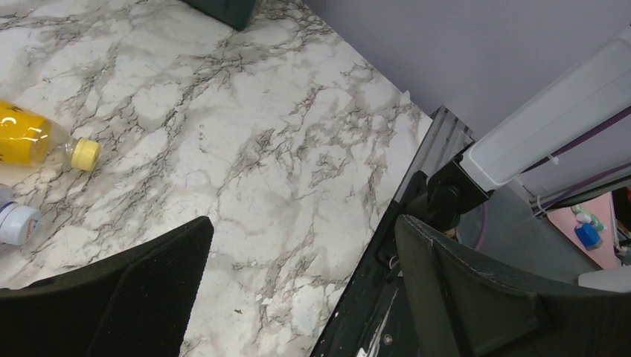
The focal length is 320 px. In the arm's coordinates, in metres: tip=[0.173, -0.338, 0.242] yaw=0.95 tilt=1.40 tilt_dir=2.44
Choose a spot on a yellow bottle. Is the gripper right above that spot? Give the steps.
Yellow bottle: pixel (38, 144)
Spot straight below the gripper: (211, 300)
Gap right in the picture: about -0.178 m
Gap up in the picture: about 0.117 m
Picture right, in the arm's axes = (cos(yaw), sin(yaw)) = (cos(0.95), sin(0.95)) = (0.582, 0.813)
Picture up, in the arm's axes = (-sin(yaw), cos(yaw)) = (-0.813, 0.582)
Move = gap right * picture right + gap up * picture up = -0.178 * (0.582, 0.813) + 0.117 * (-0.813, 0.582) = (-0.199, -0.077) m
Target = tip + move = (0.173, -0.338) + (-0.199, -0.077) = (-0.026, -0.415) m
Distance to move = sqrt((-0.199)^2 + (-0.077)^2) = 0.213 m
Lined up (within 0.02 m)? 0.213 >= 0.02, so no
